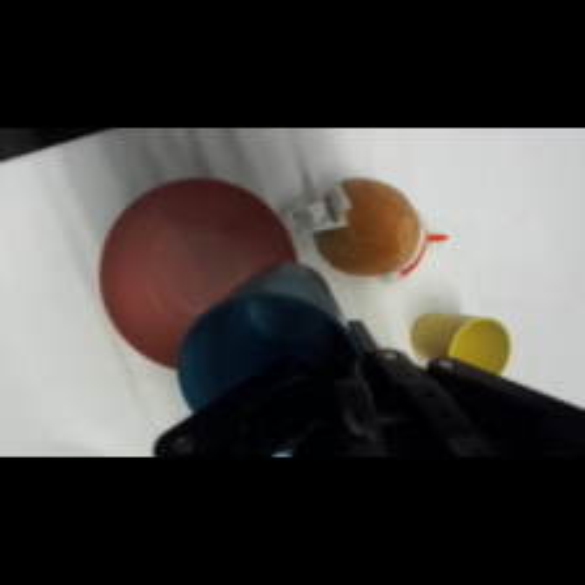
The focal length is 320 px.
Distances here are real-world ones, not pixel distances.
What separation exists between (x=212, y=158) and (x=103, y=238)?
5.45 inches

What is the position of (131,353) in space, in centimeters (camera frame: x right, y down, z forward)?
(-17.2, 6.1, 33.5)

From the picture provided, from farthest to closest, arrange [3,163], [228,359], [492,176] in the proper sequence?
[492,176]
[3,163]
[228,359]

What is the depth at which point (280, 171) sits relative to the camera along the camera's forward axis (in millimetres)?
350

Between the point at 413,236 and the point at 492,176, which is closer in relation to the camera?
the point at 413,236

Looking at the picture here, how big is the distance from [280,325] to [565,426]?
13.9 centimetres

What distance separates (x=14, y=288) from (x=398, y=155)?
0.43m

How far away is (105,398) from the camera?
33.4 cm

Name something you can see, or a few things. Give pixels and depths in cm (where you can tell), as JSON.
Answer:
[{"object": "pink bowl", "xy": [176, 254], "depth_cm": 32.9}, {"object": "yellow cup", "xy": [463, 343]}, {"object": "blue cup", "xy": [257, 343], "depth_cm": 18.9}]

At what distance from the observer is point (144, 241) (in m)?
0.30

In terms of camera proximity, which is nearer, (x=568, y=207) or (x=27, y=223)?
(x=27, y=223)

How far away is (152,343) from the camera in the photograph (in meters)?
0.30

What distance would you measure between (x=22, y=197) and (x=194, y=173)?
0.16 meters

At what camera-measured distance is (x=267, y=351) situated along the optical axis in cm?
19.0

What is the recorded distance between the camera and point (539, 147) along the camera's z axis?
43.2 centimetres

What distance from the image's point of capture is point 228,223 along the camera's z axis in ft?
1.08

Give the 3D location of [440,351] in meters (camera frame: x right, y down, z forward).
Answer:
(0.169, 0.063, 0.364)

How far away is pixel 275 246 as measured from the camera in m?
0.32
